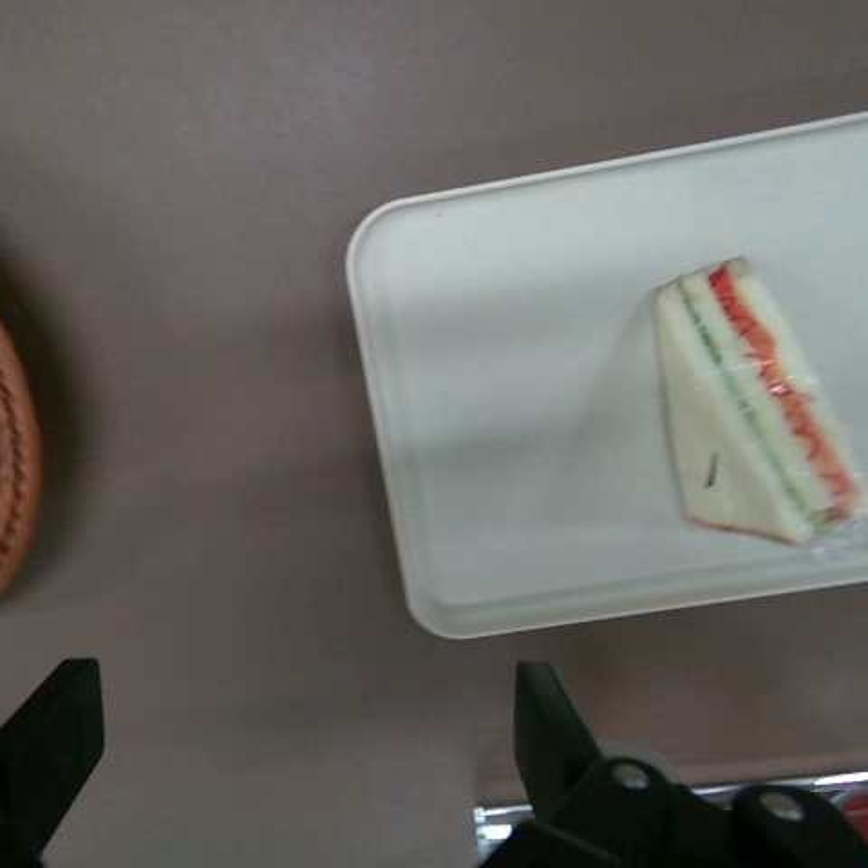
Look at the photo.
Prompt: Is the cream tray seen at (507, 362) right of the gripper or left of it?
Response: Right

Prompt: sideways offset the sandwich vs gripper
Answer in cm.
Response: 19.7 centimetres right

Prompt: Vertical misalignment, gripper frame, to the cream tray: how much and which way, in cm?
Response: 5.9 centimetres up

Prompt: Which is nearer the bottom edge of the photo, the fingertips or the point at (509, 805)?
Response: The point at (509, 805)

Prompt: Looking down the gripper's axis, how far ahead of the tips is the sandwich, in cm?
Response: ~17.1 centimetres

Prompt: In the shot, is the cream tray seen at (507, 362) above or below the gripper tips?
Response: Above

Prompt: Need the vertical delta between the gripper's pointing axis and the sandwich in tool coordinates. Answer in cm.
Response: 4.1 centimetres up

